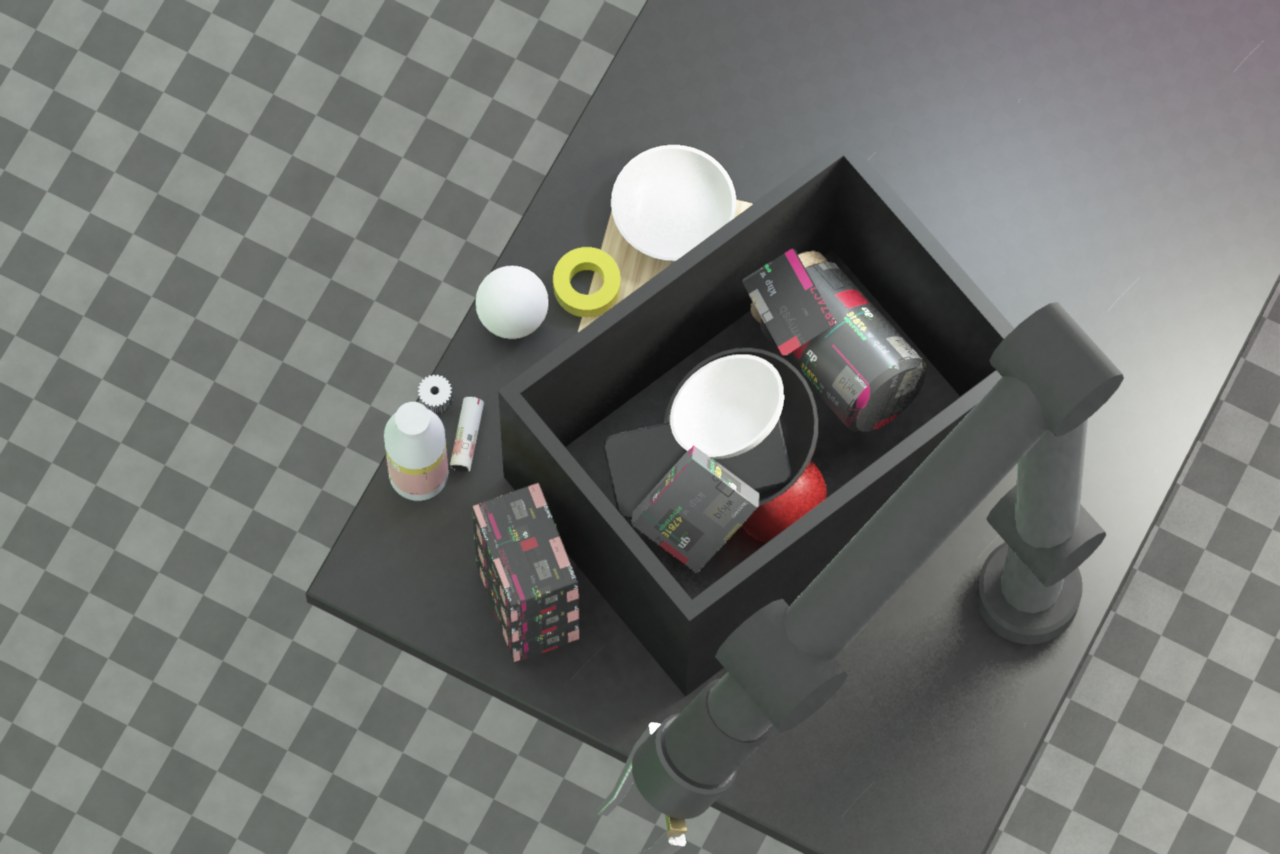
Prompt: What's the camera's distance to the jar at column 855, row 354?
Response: 4.13 m

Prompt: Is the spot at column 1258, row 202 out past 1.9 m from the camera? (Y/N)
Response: Y

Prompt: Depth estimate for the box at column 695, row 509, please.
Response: 4.08 m

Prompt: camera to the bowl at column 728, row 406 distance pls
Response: 4.14 m

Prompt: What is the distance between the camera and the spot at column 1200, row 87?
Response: 4.41 m

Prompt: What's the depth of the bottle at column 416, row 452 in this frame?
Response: 4.17 m

